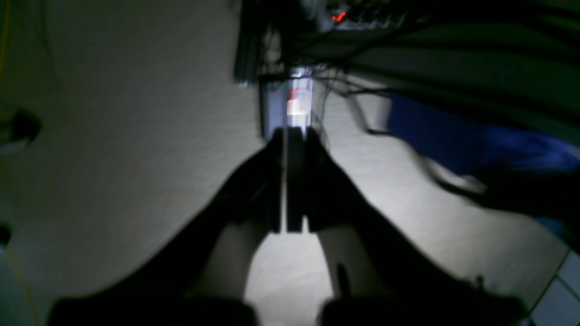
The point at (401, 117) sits 23cm from the camera.
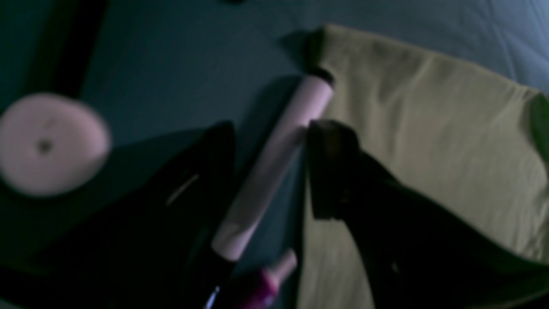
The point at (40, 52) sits 9cm from the camera.
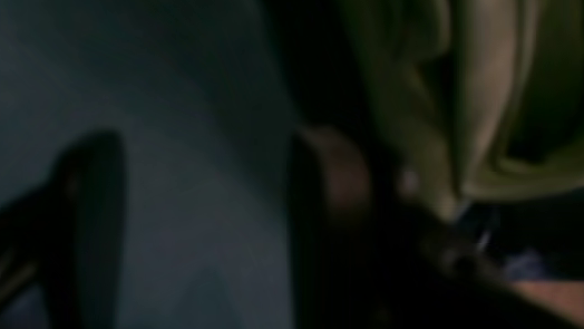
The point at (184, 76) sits 13cm from the camera.
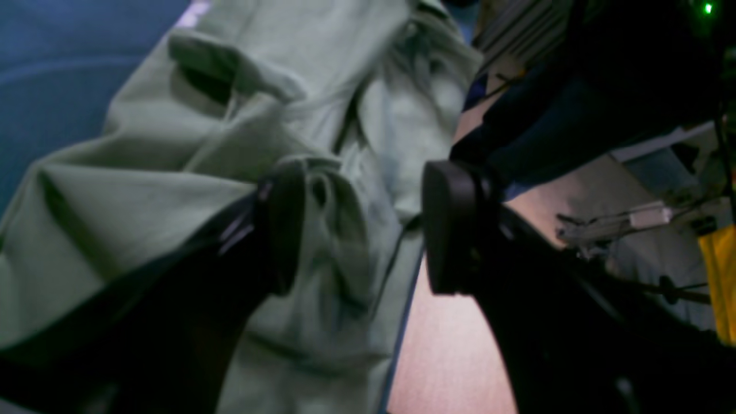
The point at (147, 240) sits 13cm from the camera.
